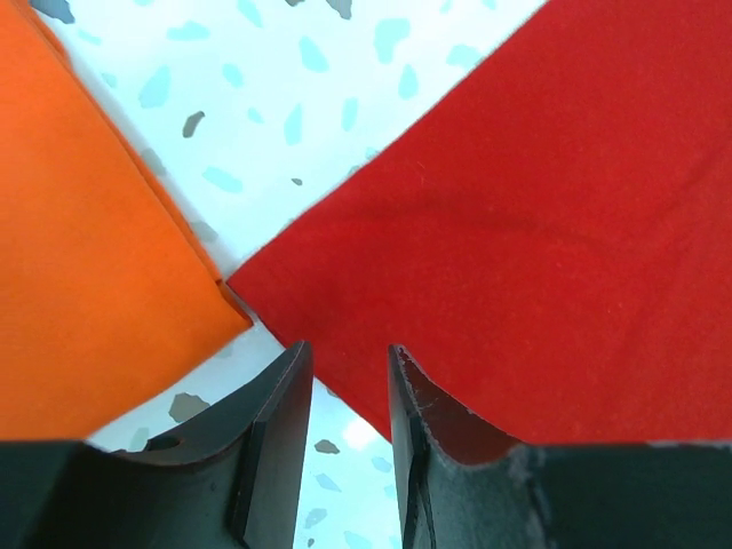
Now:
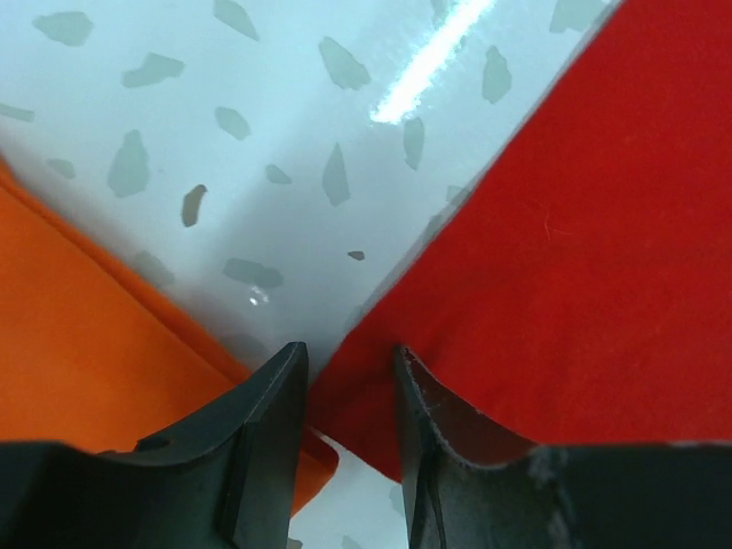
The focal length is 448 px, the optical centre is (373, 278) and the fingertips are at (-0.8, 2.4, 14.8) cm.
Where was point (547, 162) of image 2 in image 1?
[433, 143]
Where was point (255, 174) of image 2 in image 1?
[240, 112]
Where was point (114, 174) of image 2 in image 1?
[144, 91]
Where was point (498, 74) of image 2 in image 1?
[410, 82]
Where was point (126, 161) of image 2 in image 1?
[154, 85]
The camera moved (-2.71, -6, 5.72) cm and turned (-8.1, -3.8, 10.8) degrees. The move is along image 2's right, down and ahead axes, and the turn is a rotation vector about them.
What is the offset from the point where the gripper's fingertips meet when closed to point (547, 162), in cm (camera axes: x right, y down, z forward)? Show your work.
In image 1: (433, 143)
Lens distortion: small
Without the rotation = (433, 143) rotated by (8.1, 3.8, -10.8) degrees = (433, 56)
Disparity in x = 433 − 547 = -114 px
Pixels from centre = 433 − 373 = 60 px
Depth = (focal length × move right − pixels from centre × move ahead) ÷ disparity = (448 × (-2.71) − 60 × 5.72) ÷ (-114) = (-1214.08 − 343.2) ÷ (-114) = -1557.28 ÷ (-114) = 13.7 cm
Right of the camera = (x − centre x) × depth ÷ focal length = (547 − 373) × 13.7 ÷ 448 = 5.3 cm
Down from the camera = (y − centre y) × depth ÷ focal length = (162 − 278) × 13.7 ÷ 448 = -3.5 cm
From the fingertips = (right, down, depth) − fingertips = (5.3, -3.5, 13.7) − (-0.8, 2.4, 14.8) = (6.1, -5.9, -1.1) cm
Would closing now pinch that exact spot? no
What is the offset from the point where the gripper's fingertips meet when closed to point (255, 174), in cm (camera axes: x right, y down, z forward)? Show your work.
In image 1: (240, 112)
Lens distortion: small
Without the rotation = (240, 112) rotated by (8.1, 3.8, -10.8) degrees = (229, 67)
Disparity in y = 67 − 174 = -107 px
Pixels from centre = 67 − 278 = -211 px
Depth = (focal length × move down − pixels from centre × move ahead) ÷ disparity = (448 × (-6) − (-211) × 5.72) ÷ (-107) = (-2688 − (-1206.92)) ÷ (-107) = -1481.08 ÷ (-107) = 13.8 cm
Right of the camera = (x − centre x) × depth ÷ focal length = (255 − 373) × 13.8 ÷ 448 = -3.6 cm
Down from the camera = (y − centre y) × depth ÷ focal length = (174 − 278) × 13.8 ÷ 448 = -3.2 cm
From the fingertips = (right, down, depth) − fingertips = (-3.6, -3.2, 13.8) − (-0.8, 2.4, 14.8) = (-2.8, -5.6, -1.0) cm
Would closing now pinch that exact spot? no
